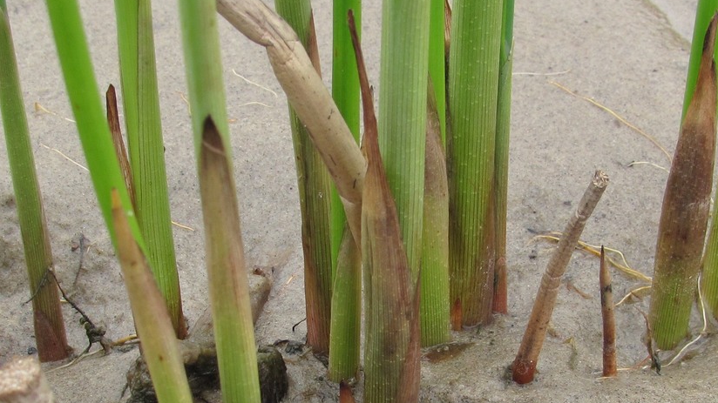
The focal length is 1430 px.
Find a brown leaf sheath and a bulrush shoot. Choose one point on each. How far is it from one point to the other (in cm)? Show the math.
Brown leaf sheath: pixel (686, 207), depth ≈ 46.1 cm
Bulrush shoot: pixel (384, 319), depth ≈ 40.4 cm
Offset across the image ≈ 10.4 cm
Depth offset = 46.1 − 40.4 = 5.7 cm
Distance = √(offset across the image² + depth offset²) = √(10.4² + 5.7²) = 11.9 cm
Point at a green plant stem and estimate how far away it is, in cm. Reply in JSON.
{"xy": [504, 97], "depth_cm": 45.4}
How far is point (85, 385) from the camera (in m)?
0.468
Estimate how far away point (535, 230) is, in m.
0.572
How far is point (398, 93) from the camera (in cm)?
37.9
